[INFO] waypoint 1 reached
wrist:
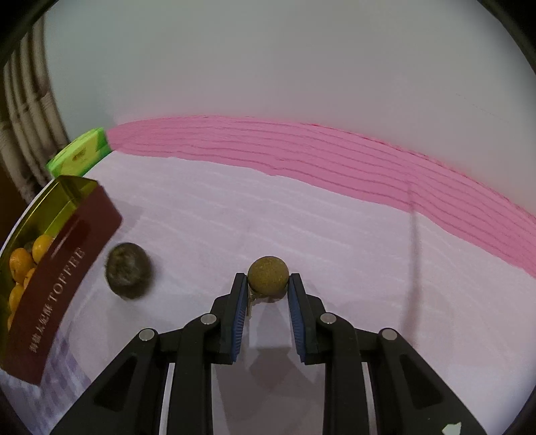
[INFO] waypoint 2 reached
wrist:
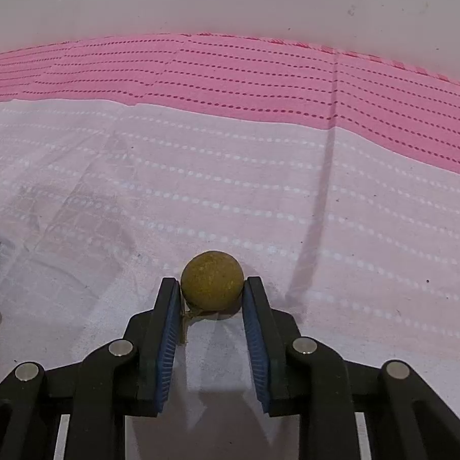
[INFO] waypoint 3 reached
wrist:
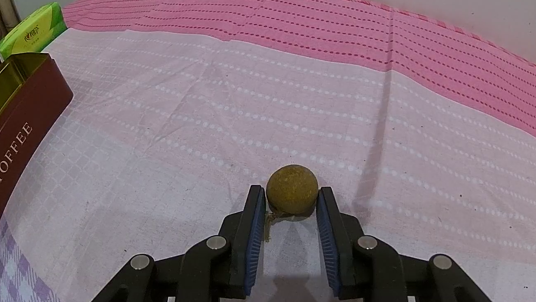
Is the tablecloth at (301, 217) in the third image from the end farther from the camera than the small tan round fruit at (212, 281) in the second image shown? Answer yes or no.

yes

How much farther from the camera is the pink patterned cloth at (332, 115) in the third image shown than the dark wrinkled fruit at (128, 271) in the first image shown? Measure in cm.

4.2

